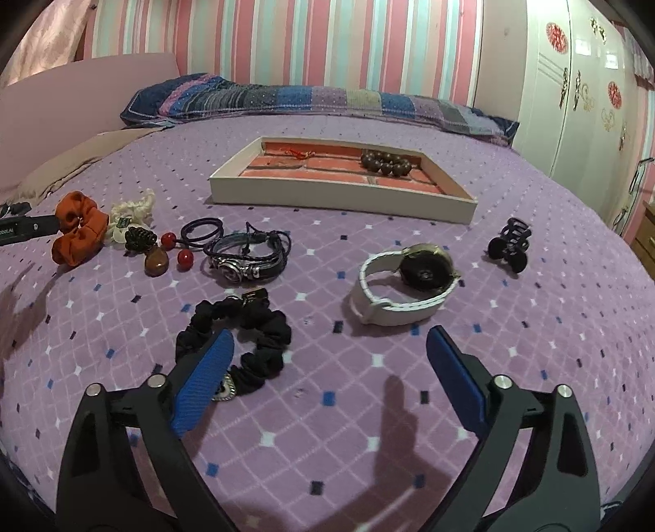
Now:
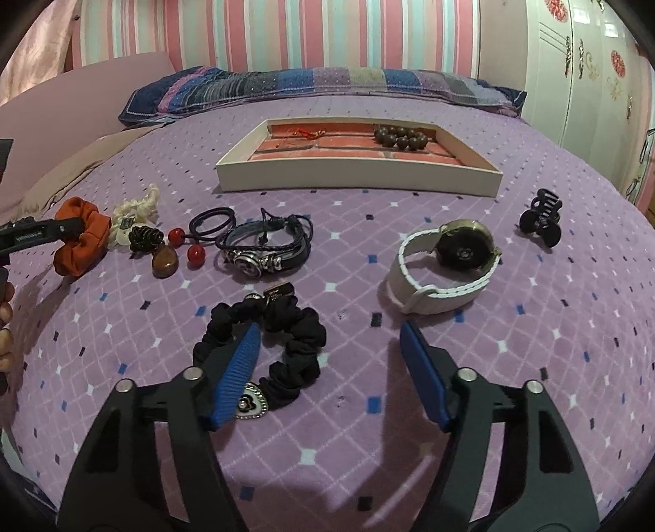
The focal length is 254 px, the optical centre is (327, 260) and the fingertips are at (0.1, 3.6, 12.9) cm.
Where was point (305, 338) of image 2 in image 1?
[273, 334]
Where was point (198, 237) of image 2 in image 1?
[188, 242]
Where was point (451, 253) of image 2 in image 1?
[413, 274]
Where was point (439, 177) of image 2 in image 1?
[414, 204]
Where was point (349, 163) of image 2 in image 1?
[332, 186]
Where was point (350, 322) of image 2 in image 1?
[314, 327]
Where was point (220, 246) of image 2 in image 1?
[207, 253]
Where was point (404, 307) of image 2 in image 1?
[363, 317]
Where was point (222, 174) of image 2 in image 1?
[215, 186]
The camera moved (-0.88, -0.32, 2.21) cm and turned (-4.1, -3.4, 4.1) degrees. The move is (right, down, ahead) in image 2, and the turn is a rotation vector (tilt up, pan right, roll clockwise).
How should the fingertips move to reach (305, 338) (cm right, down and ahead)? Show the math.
In image 1: (273, 334)
Lens distortion: too large to triangulate
Estimated depth ≈ 11.5 cm
Right of the camera ≈ -1.0 cm
Down from the camera ≈ 3.7 cm
Offset = (right, down, depth) - fingertips = (-1.0, 3.7, 11.5) - (0.1, 3.6, 12.9) = (-1.1, 0.1, -1.4) cm
Is that point where the fingertips would close? yes
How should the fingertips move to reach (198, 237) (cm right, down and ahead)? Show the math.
In image 1: (188, 242)
Lens distortion: too large to triangulate
Estimated depth ≈ 19.5 cm
Right of the camera ≈ -10.9 cm
Down from the camera ≈ -2.0 cm
Offset = (right, down, depth) - fingertips = (-10.9, -2.0, 19.5) - (0.1, 3.6, 12.9) = (-11.0, -5.6, 6.6) cm
Is that point where the fingertips would close? no
